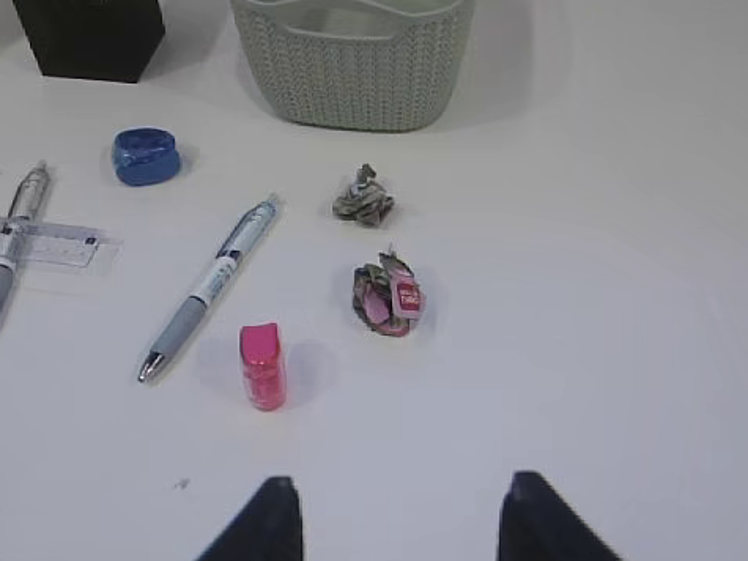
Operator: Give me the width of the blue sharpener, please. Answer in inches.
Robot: 1.5 in
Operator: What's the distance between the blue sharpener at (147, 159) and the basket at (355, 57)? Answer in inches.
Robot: 5.6 in
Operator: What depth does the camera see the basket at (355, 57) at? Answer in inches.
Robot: 18.6 in
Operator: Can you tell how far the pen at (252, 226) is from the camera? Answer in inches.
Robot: 18.1 in
